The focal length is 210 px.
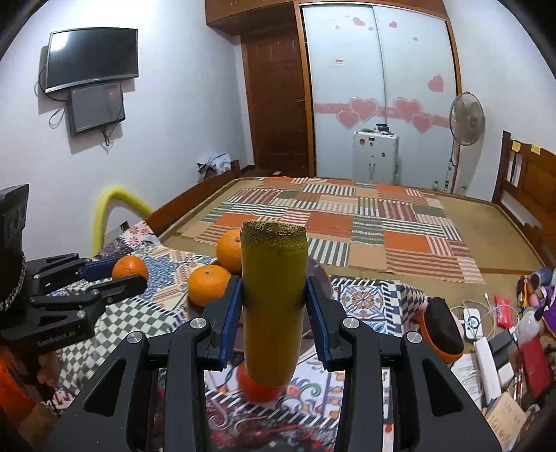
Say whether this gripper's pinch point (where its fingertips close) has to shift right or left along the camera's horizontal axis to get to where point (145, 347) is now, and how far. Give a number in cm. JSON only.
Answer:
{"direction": "left", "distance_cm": 4.8}

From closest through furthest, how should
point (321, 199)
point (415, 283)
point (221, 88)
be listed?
point (415, 283), point (321, 199), point (221, 88)

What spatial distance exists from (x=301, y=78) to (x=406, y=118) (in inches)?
52.67

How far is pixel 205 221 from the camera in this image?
942mm

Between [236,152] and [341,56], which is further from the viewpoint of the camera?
[236,152]

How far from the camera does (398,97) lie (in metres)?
1.406

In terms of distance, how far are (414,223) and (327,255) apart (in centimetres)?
44.9

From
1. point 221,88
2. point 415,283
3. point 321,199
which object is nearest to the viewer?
point 415,283

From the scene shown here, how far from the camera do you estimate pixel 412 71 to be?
3.945ft

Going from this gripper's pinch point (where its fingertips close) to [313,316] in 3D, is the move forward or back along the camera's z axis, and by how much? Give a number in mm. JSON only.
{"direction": "back", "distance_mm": 38}

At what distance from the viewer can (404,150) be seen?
5.352 feet

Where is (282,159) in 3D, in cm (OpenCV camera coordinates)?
(14.9, -93.9, 274.2)

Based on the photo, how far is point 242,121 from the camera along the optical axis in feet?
8.594

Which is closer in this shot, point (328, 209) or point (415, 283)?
point (415, 283)

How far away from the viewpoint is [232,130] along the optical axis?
244.2cm

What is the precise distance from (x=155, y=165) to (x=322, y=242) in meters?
1.412

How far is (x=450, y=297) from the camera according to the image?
420 millimetres

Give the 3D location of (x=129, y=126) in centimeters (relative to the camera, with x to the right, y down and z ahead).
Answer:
(-99.2, -73.3, 113.3)

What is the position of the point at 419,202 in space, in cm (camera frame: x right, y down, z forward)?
(77.3, -14.7, 92.0)

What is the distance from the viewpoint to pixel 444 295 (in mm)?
431

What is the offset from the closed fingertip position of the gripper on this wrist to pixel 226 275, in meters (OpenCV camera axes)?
(-0.058, 0.021, 0.139)

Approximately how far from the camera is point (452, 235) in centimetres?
64.7

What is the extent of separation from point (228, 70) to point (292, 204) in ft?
7.453

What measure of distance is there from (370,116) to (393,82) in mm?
426

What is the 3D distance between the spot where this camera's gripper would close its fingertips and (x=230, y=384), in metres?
0.143

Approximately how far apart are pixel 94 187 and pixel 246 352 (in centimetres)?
141.4

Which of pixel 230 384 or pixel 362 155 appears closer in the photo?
pixel 230 384
